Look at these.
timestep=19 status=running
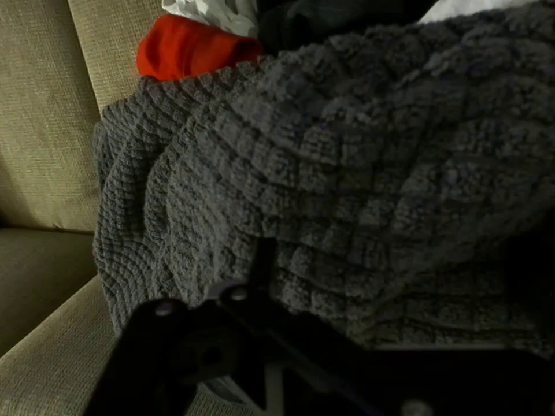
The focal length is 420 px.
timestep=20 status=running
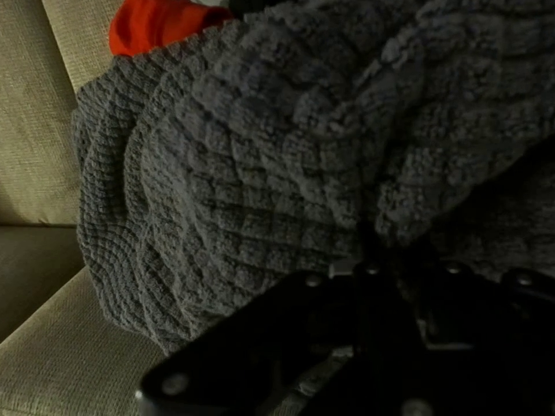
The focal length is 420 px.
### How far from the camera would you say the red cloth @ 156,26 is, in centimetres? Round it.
39 centimetres

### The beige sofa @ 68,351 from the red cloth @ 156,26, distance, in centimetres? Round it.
43 centimetres

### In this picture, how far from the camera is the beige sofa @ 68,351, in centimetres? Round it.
58 centimetres

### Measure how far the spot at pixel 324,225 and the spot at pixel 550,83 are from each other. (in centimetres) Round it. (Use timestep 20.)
9 centimetres

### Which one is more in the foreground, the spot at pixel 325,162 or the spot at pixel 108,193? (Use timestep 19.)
the spot at pixel 325,162

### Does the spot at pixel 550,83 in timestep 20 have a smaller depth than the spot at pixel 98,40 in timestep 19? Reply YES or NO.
YES

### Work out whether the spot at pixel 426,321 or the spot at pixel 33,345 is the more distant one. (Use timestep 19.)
the spot at pixel 33,345

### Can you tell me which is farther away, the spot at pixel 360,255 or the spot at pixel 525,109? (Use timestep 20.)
the spot at pixel 360,255

